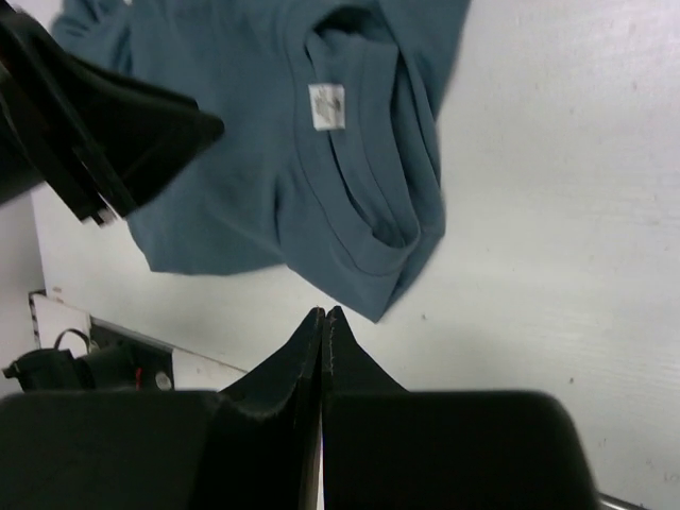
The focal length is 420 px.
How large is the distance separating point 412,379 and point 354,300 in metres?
0.080

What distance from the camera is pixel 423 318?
0.325 metres

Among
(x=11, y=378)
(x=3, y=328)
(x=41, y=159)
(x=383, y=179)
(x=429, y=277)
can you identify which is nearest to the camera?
(x=41, y=159)

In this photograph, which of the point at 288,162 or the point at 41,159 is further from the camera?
the point at 288,162

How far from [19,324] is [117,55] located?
1.902ft

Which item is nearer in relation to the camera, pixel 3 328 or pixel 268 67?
pixel 268 67

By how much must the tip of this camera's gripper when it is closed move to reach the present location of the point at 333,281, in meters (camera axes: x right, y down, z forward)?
(-0.002, -0.001, 0.189)

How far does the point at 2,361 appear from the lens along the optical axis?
740 millimetres

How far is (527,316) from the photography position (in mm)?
280

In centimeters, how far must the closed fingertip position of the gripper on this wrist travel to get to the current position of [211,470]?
11.8

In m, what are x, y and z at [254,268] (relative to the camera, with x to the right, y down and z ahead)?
(-0.083, 0.010, 0.399)

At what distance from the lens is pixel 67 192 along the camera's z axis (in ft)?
0.656

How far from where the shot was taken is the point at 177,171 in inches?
9.88

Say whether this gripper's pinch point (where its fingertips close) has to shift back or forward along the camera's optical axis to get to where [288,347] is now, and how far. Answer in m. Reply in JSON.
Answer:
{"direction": "back", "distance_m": 0.045}

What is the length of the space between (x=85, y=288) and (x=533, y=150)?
2.102 ft

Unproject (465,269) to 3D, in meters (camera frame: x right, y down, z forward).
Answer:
(0.088, 0.008, 0.298)

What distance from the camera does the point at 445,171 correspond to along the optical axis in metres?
0.294

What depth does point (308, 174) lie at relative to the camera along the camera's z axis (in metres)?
0.319

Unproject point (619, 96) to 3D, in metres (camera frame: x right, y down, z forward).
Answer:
(0.155, -0.090, 0.231)

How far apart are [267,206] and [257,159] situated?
0.039m

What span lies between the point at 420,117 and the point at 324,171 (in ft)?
0.264

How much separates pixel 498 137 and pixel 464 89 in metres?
0.040

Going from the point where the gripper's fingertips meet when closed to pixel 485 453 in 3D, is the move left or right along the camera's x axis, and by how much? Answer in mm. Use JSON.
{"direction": "right", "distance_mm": 16}

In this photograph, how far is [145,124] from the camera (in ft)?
0.722

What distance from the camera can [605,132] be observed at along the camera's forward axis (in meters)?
0.238

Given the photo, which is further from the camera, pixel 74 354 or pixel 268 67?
pixel 74 354

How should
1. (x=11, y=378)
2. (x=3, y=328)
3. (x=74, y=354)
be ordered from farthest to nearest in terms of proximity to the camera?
(x=3, y=328), (x=74, y=354), (x=11, y=378)
